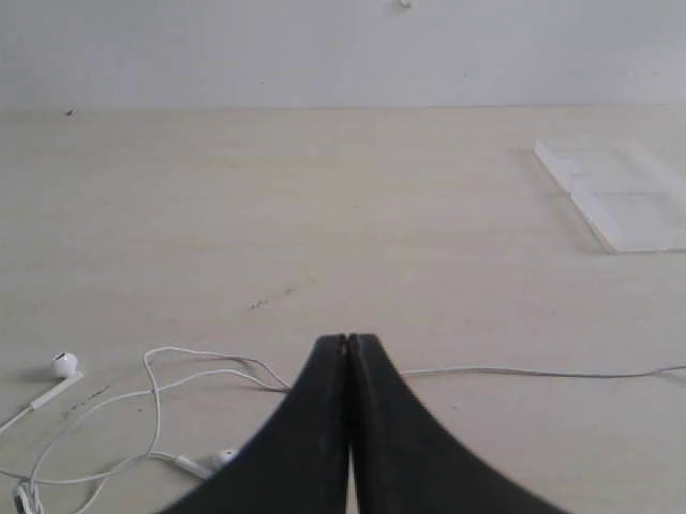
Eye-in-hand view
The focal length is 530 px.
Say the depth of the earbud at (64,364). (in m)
The camera is 0.328 metres from the earbud at (64,364).
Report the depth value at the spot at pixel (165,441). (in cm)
Approximately 29.2 centimetres.
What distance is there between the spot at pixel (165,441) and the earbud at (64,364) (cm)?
~8.9 centimetres
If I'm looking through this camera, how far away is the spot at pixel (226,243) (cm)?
Estimated at 44.0 centimetres.
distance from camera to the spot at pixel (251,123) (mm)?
It's 635 millimetres away.
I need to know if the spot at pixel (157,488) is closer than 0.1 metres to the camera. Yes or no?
no
